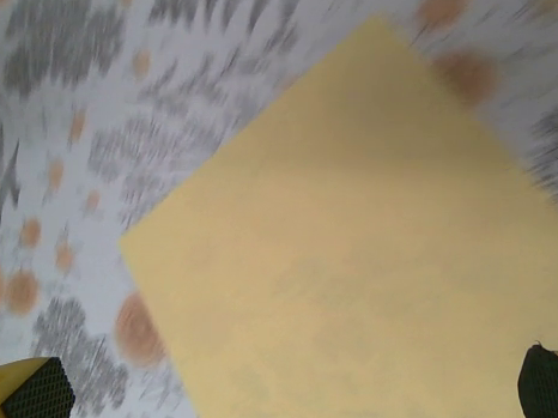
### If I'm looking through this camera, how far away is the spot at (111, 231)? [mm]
Around 287 mm.

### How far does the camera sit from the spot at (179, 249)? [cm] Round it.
26 cm or so.

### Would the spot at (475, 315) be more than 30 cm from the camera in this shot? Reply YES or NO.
NO

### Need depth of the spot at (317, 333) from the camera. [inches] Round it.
Roughly 9 in.

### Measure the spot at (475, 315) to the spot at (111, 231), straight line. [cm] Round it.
Roughly 21 cm.

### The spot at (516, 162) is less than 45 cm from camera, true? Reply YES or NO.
YES

